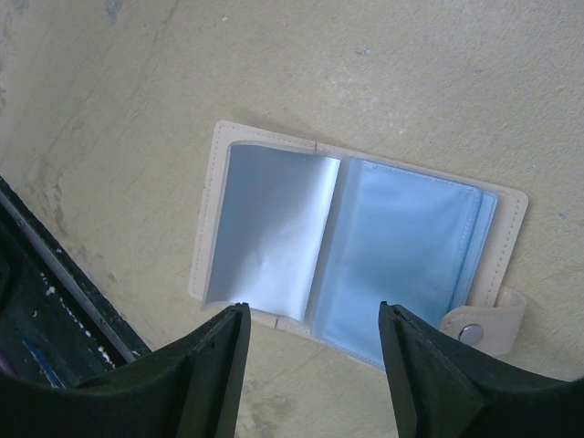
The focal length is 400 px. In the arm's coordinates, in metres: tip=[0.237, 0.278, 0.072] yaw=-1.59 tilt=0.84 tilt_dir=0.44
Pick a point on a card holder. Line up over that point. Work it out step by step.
Card holder: at (401, 246)
Where the gripper would land: (363, 269)
Gap right in the image ≈ 0.019 m
Gap up in the image ≈ 0.012 m
Image right, in the arm's axes = (cos(yaw), sin(yaw)) = (cos(-1.59), sin(-1.59)) = (-0.019, -1.000)
Image up, in the arm's axes = (-sin(yaw), cos(yaw)) = (1.000, -0.019)
Move = gap right × image right + gap up × image up = 0.019 × (-0.019, -1.000) + 0.012 × (1.000, -0.019) = (0.012, -0.019) m
Goal = tip + move = (0.237, 0.278) + (0.012, -0.019) = (0.249, 0.259) m
Distance to move = √(0.012² + (-0.019)²) = 0.022 m
Already lined up (within 0.02 m)? 0.022 ≥ 0.02, so no
